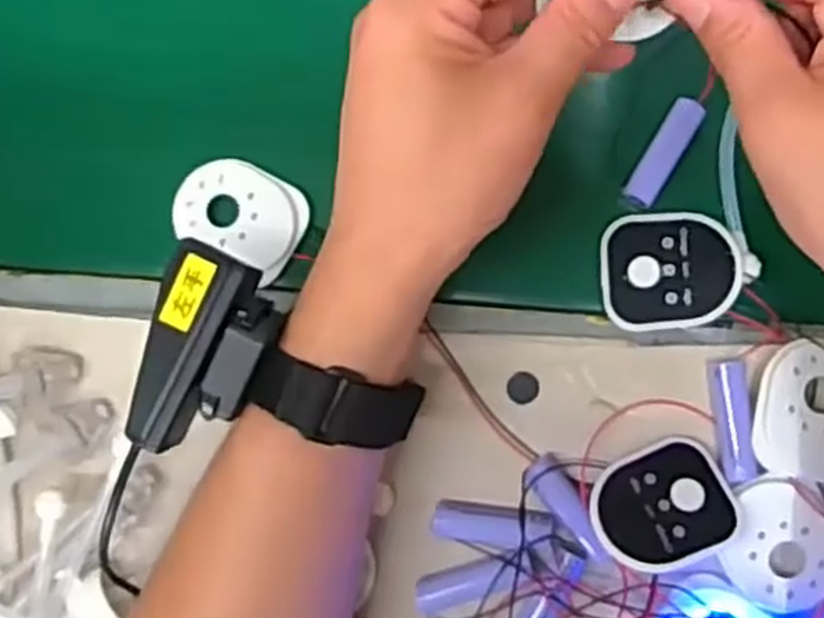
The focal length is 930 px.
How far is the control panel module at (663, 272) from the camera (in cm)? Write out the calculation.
Opposite edges: (599, 271), (744, 271)
Real size ≈ 6.1 cm
Apparent size = 744 - 599 = 145 px
Distance = focal length * real size / apparent size = 930 * 6.1 / 145 = 39.1 cm
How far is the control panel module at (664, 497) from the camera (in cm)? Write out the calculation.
Opposite edges: (599, 539), (725, 478)
Real size ≈ 5.6 cm
Apparent size = sqrt((725 - 599)^2 + (539 - 478)^2) = 140 px
Distance = focal length * real size / apparent size = 930 * 5.6 / 140 = 37.2 cm
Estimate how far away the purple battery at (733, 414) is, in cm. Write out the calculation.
Opposite edges: (726, 358), (739, 486)
Real size ≈ 5.3 cm
Apparent size = sqrt((739 - 726)^2 + (486 - 358)^2) = 129 px
Distance = focal length * real size / apparent size = 930 * 5.3 / 129 = 38.2 cm
